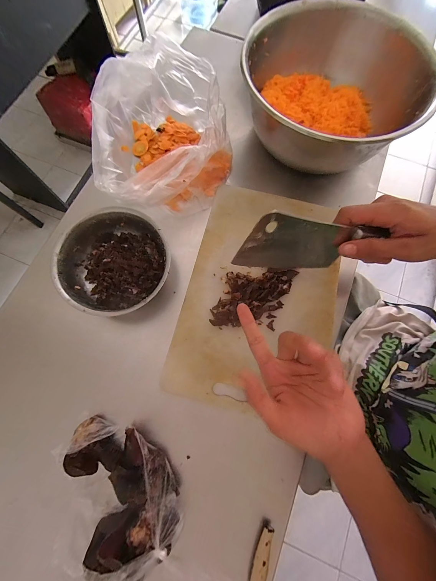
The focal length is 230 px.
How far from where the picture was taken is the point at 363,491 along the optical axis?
0.231m

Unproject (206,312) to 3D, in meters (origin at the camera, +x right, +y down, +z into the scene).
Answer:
(-0.018, 0.034, 0.349)

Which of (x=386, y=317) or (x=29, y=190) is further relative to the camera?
(x=29, y=190)

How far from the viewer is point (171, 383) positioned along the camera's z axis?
0.317m

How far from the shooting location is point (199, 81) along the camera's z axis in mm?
384

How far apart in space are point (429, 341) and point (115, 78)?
60.7cm

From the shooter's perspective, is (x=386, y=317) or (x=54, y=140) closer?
(x=386, y=317)

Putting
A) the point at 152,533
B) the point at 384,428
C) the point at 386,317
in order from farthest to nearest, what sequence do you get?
the point at 386,317 > the point at 384,428 > the point at 152,533

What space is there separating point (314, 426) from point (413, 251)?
20.5cm

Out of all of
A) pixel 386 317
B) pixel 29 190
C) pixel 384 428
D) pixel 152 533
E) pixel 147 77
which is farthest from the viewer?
pixel 29 190

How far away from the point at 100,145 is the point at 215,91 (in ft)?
0.661

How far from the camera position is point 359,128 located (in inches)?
16.90

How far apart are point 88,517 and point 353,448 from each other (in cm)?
31.6

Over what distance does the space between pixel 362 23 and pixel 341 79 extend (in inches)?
2.73

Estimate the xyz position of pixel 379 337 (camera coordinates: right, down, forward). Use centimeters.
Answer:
(29.7, 8.6, 42.2)

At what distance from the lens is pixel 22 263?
1175 millimetres

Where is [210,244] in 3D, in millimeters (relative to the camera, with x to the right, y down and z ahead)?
(-12, -75, 378)

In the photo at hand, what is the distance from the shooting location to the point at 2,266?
3.825 ft

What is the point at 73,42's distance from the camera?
3.335ft

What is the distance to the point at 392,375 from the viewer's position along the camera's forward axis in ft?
1.124

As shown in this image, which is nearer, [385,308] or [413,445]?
[413,445]

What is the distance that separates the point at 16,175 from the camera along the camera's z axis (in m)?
1.104

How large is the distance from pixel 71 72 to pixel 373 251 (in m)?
1.684
